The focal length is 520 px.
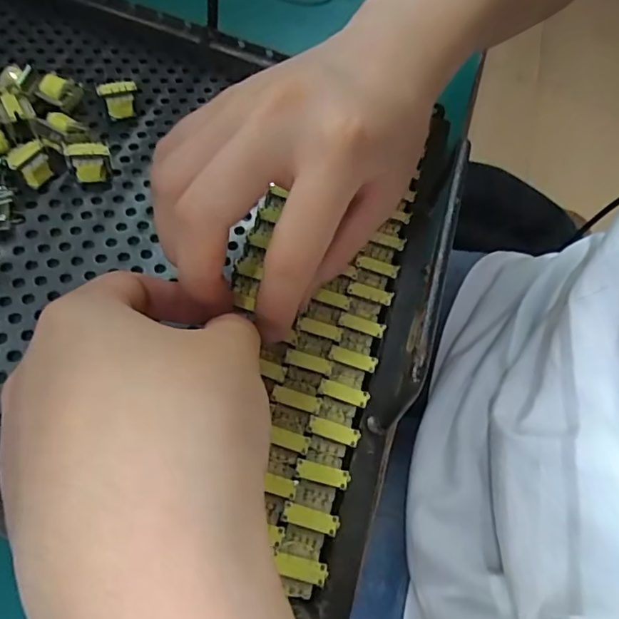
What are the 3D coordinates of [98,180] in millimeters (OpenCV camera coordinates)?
(-103, -63, 251)

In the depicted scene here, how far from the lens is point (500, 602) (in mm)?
292

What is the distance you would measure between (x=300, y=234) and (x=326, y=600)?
0.404 feet

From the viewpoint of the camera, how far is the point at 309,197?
172 mm

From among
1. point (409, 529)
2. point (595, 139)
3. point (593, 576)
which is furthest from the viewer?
point (595, 139)

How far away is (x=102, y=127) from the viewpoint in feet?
0.905

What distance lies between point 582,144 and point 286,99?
68.7 centimetres

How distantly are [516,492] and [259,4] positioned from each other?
0.362 m

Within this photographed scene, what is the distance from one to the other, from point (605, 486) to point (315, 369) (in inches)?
7.15

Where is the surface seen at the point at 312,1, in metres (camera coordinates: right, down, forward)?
(0.002, -0.223, 0.375)

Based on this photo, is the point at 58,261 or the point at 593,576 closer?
the point at 58,261

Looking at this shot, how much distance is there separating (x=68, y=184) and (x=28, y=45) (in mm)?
106

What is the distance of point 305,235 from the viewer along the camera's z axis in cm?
17.3

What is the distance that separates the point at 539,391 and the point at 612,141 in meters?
0.566

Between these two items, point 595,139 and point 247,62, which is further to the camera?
point 595,139

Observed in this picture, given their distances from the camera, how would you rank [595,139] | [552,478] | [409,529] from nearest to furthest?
[552,478]
[409,529]
[595,139]

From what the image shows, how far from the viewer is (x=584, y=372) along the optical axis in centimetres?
30.2

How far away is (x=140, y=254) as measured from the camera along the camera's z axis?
0.792 ft

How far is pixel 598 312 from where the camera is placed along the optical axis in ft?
0.995

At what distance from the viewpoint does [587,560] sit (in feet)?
0.869

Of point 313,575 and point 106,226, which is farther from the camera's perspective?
point 106,226

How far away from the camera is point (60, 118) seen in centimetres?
25.1

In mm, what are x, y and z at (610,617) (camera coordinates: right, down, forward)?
(142, 145, 244)
